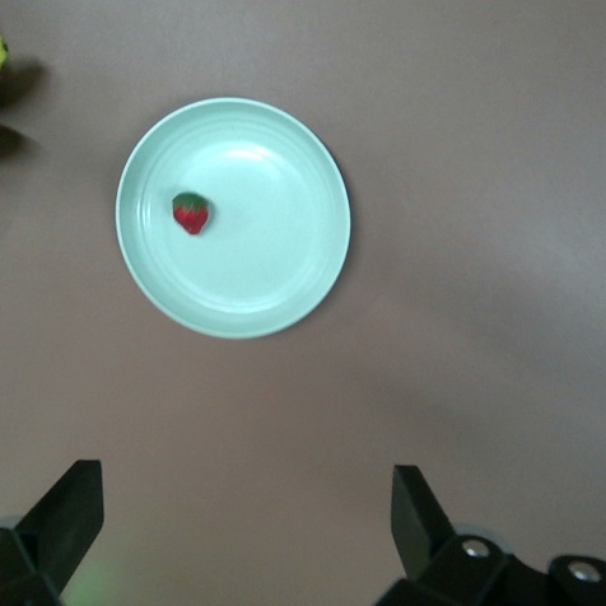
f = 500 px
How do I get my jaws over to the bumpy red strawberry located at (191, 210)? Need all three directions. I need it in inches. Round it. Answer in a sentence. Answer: You'd move 2 inches left, 5 inches up and 10 inches forward.
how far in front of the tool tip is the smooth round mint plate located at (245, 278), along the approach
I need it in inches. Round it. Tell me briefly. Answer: Around 11 inches forward.
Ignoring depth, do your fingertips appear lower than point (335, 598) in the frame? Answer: No.
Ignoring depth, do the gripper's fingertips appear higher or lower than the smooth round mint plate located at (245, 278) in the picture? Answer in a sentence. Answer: In the picture, the gripper's fingertips appear lower than the smooth round mint plate located at (245, 278).
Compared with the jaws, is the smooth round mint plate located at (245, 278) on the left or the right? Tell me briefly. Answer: Should be left.
